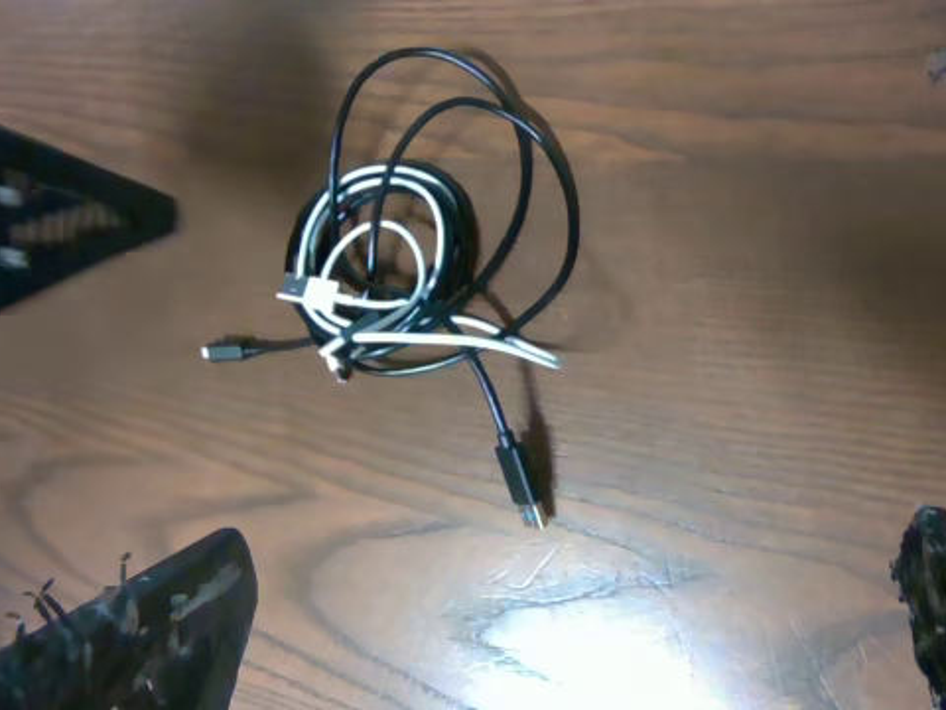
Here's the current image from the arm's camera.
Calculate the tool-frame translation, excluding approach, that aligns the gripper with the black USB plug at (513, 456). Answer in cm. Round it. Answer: 2 cm left, 9 cm down
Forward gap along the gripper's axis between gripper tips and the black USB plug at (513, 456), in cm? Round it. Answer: 16 cm
